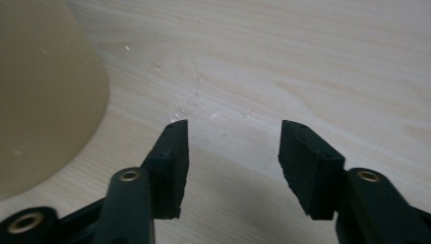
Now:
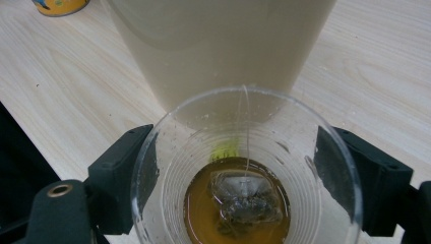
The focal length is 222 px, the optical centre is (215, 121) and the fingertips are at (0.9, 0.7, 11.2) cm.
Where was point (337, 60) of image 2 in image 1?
[172, 56]
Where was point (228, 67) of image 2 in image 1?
out of view
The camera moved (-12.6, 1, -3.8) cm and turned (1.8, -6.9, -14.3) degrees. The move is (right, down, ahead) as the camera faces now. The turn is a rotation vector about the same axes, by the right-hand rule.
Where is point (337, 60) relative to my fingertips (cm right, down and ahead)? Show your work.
Match in image 1: (172, 56)
Lens distortion: small
With the camera's turn undone = (172, 56) rotated by (-1.8, 6.9, 14.3) degrees = (215, 59)
Shift in x = 215 - 337 = -122 px
Pixels from centre = 215 - 215 = 0 px
Depth = (focal length × move right - pixels from centre × move ahead) / shift = (222 × (-12.6) - 0 × (-3.8)) / (-122) = (-2797.2 - 0) / (-122) = -2797.2 / (-122) = 22.9 cm
Right of the camera ≈ 12.8 cm
Down from the camera ≈ -6.4 cm
Offset = (right, down, depth) - fingertips = (12.8, -6.4, 22.9) - (0.9, 0.7, 11.2) = (11.9, -7.1, 11.7) cm
Between the fingers? no
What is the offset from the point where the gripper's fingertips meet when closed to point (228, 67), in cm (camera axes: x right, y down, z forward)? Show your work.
Match in image 1: out of view, so can't triangulate
Estimated depth ≈ 12.3 cm
Right of the camera = (x - centre x) × depth / focal length = (228 - 215) × 12.3 / 222 = 0.7 cm
Down from the camera = (y - centre y) × depth / focal length = (67 - 121) × 12.3 / 222 = -3.0 cm
Offset = (right, down, depth) - fingertips = (0.7, -3.0, 12.3) - (0.9, 0.7, 11.2) = (-0.2, -3.7, 1.1) cm
Between the fingers? no
